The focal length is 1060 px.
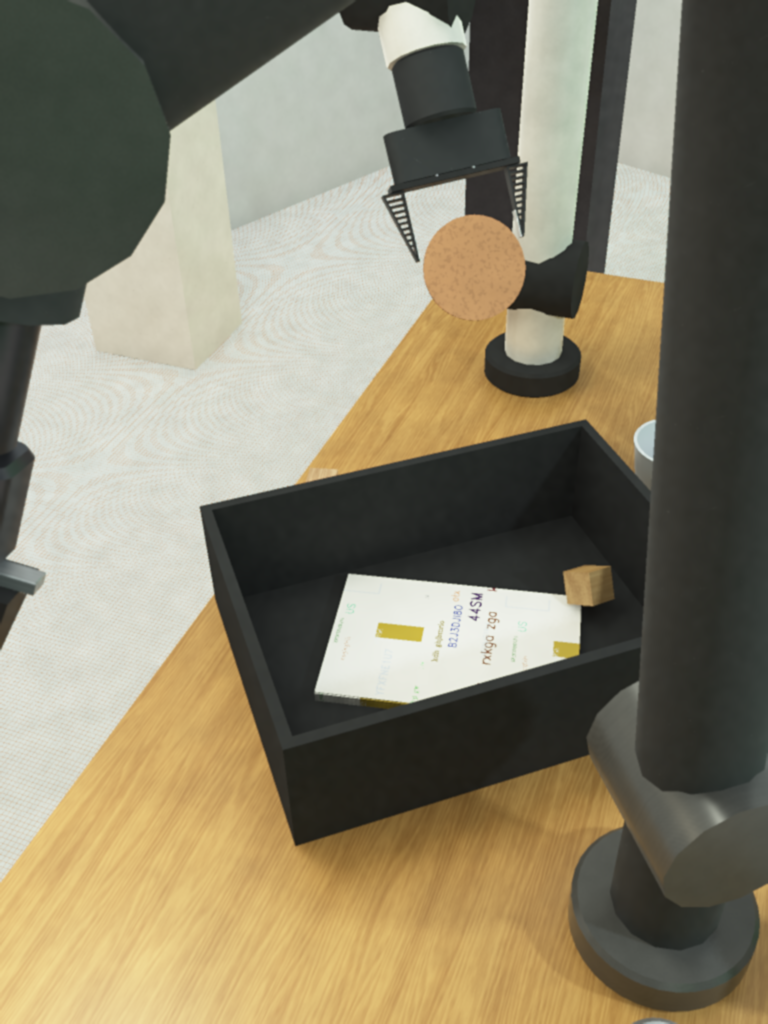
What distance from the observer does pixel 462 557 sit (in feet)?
3.586

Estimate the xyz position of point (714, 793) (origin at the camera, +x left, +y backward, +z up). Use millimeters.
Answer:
(-191, -610, -163)

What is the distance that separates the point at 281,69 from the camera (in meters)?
3.670

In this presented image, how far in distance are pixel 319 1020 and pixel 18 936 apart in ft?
0.770

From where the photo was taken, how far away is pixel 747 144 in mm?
371

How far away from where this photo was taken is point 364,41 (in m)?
3.888

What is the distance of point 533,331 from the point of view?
1295mm

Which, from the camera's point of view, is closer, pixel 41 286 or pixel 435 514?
pixel 41 286

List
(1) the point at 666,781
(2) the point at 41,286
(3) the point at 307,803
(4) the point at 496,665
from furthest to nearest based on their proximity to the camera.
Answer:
(4) the point at 496,665 > (3) the point at 307,803 > (1) the point at 666,781 > (2) the point at 41,286

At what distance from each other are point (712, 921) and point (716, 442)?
410 mm

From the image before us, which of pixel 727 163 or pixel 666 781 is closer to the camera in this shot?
pixel 727 163

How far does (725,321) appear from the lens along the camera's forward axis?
418mm

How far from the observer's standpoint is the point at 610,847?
78.8 centimetres

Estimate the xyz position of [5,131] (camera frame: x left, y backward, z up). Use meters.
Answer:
(0.118, -0.329, 0.118)

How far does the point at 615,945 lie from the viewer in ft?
2.390

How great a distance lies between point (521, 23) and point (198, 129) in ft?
4.184

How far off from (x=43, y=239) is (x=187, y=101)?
6.7 cm

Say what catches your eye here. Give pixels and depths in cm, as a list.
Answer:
- block [588, 585]: 99.1 cm
